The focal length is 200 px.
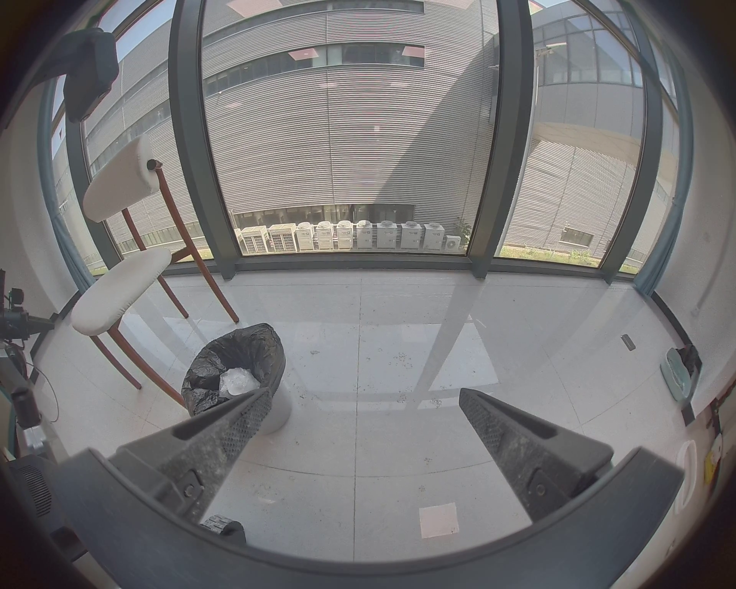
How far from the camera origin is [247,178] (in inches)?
32.51

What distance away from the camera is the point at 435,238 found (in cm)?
104.8

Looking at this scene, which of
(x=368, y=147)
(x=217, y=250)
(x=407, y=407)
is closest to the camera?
(x=407, y=407)

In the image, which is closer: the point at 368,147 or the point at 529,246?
the point at 368,147

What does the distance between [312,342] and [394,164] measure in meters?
0.853

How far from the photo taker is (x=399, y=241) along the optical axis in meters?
1.067

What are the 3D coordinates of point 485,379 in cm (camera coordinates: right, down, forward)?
(40.9, 29.0, 58.7)

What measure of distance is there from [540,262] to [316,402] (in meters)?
1.548

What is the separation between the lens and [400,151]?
2.548ft

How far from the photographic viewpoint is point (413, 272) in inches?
41.35

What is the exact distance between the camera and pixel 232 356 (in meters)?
0.454

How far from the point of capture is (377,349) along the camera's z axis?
702 millimetres

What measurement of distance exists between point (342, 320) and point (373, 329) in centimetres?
13.7

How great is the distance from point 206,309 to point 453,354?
1.161 metres

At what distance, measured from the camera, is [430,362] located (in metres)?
0.654

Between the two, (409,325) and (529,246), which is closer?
(409,325)

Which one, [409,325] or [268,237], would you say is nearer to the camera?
[409,325]

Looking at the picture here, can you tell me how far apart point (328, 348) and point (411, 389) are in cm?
32.4

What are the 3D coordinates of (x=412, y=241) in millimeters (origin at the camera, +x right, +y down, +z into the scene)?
(252, -298, 1060)

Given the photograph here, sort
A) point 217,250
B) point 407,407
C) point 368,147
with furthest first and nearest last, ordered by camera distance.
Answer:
1. point 217,250
2. point 368,147
3. point 407,407

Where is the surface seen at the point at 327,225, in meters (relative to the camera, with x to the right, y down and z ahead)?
(-0.207, -0.368, 1.014)

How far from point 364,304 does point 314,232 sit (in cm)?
49.7

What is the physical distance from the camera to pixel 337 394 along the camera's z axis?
1.897 feet
